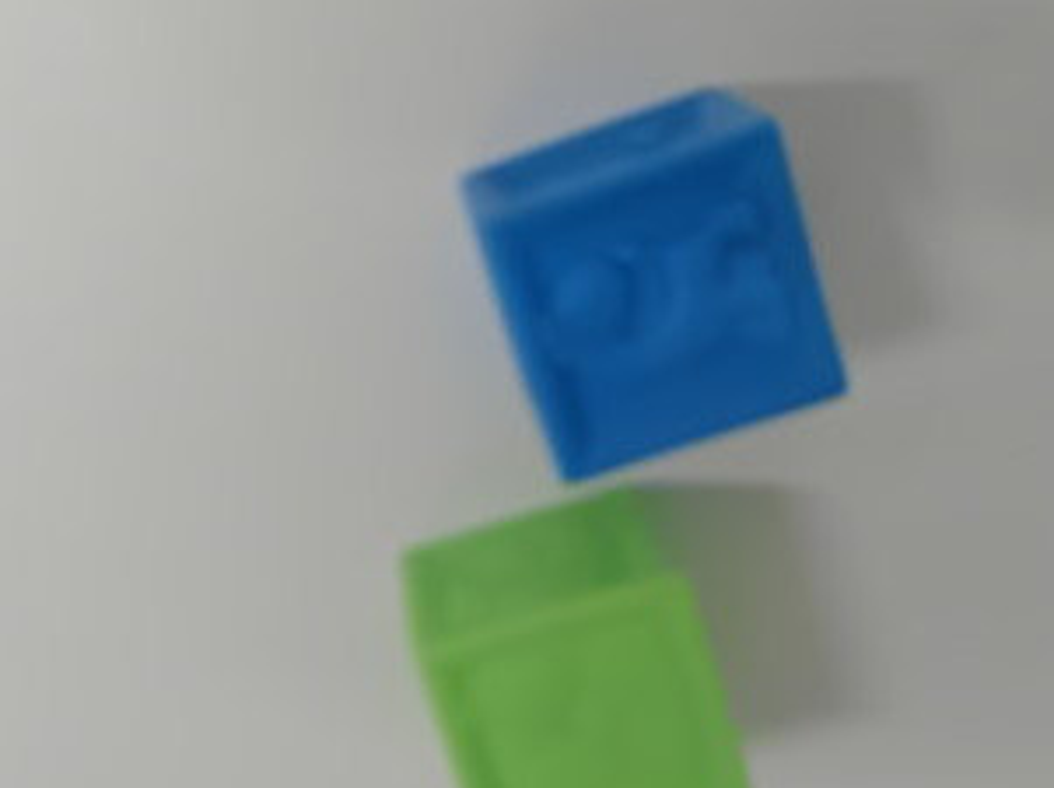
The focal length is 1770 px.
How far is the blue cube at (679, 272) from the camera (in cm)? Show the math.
True size ≈ 5.4 cm
Edge pixels: (510, 327), (803, 232)
Size in the image = sqrt((803 - 510)^2 + (327 - 232)^2) = 308 px
Distance = focal length * true size / size in the image = 1770 * 5.4 / 308 = 31.0 cm
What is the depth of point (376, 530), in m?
0.385
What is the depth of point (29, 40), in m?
0.360
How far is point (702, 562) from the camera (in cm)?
38.5
